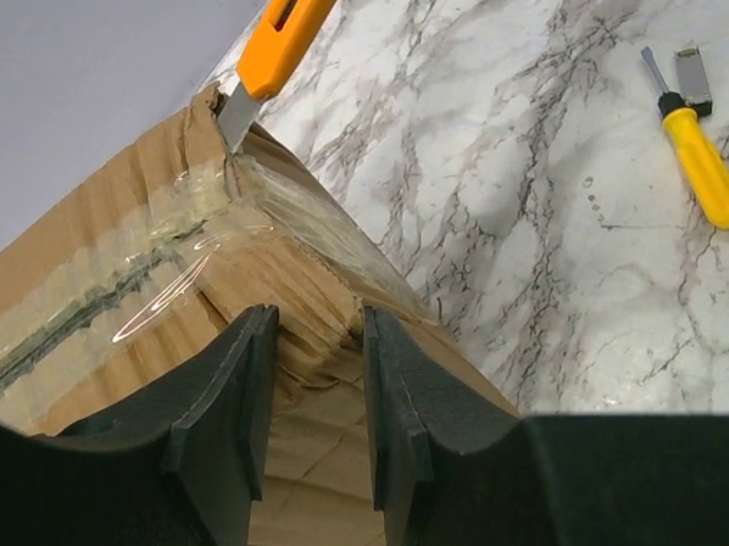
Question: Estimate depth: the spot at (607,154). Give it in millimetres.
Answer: roughly 370 millimetres

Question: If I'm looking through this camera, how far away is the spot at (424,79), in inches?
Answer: roughly 18.6 inches

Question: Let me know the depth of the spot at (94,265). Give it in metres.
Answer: roughly 0.185 metres

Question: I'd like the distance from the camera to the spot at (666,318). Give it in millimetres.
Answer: roughly 310 millimetres

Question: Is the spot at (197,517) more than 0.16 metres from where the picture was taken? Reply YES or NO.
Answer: NO

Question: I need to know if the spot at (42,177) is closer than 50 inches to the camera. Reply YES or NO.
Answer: YES

